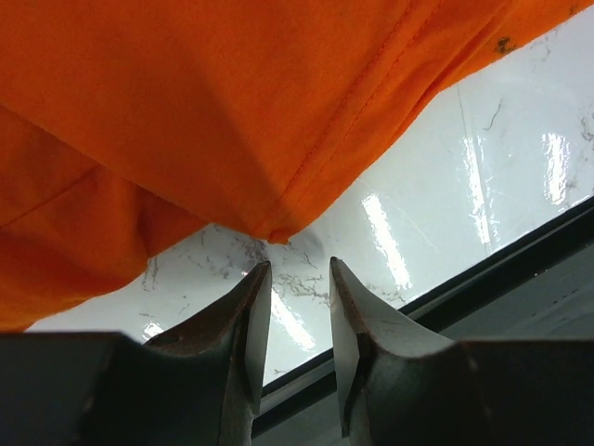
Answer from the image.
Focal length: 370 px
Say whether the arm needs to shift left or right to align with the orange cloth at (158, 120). left
